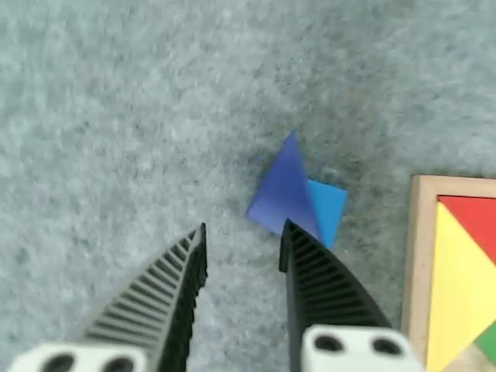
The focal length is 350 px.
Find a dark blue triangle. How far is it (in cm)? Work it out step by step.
Position in the image: (284, 191)
Edge pixels: (254, 198), (307, 185)
Apparent span = sqrt((307 - 254)**2 + (198 - 185)**2) = 55 px
Real span ~ 2.7 cm
Distance from the camera = focal length * real span / apparent span = 350 * 2.7 / 55 = 17.2 cm
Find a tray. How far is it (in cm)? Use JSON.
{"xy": [419, 256], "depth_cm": 18.4}
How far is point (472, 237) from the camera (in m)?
0.182
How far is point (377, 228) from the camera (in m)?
0.192
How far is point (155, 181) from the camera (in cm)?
18.2
